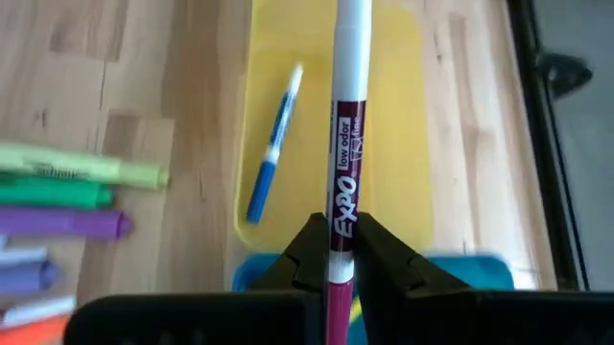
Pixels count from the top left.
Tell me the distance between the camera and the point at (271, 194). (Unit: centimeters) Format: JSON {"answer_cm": 24.3}
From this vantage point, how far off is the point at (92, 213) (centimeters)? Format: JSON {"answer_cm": 19.5}
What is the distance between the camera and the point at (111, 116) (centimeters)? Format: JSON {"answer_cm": 22.2}
